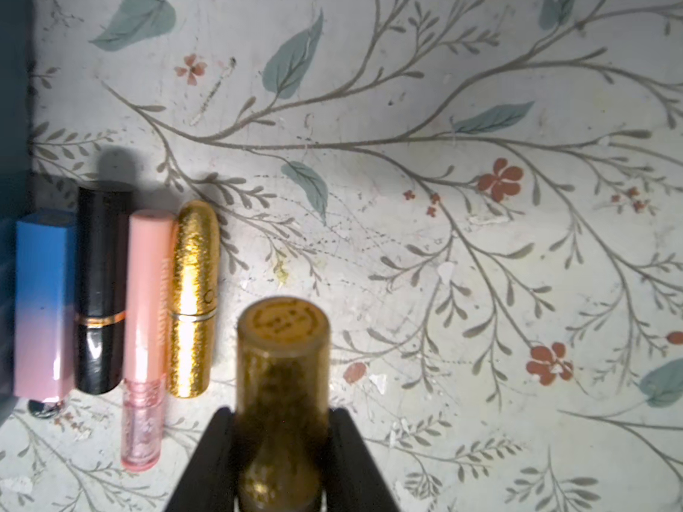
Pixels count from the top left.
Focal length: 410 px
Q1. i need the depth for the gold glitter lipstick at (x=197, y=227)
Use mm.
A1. 151 mm

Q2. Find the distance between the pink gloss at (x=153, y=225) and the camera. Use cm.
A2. 15.3 cm

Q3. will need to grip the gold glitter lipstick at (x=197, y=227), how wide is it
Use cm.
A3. 1.7 cm

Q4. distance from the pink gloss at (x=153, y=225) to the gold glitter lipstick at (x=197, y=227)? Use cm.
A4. 1.7 cm

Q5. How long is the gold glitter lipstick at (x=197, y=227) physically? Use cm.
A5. 7.5 cm

